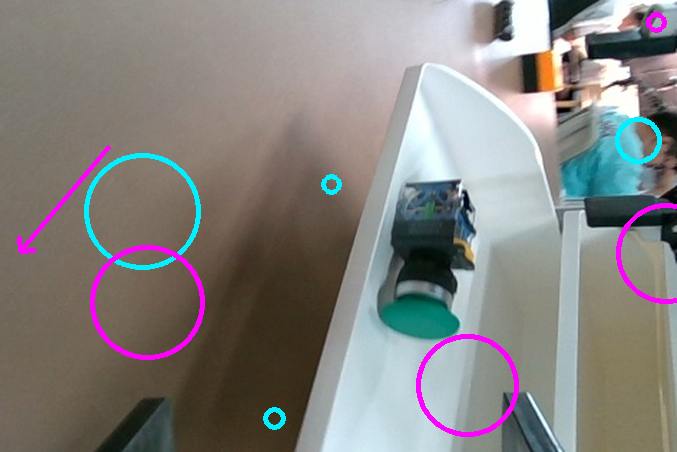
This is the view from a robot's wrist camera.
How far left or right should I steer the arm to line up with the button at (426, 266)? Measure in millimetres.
Right 35 millimeters
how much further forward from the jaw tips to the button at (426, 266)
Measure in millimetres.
107 millimeters
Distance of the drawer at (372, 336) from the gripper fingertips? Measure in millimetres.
104 millimeters
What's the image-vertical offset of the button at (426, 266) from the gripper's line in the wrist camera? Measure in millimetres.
Up 20 millimeters
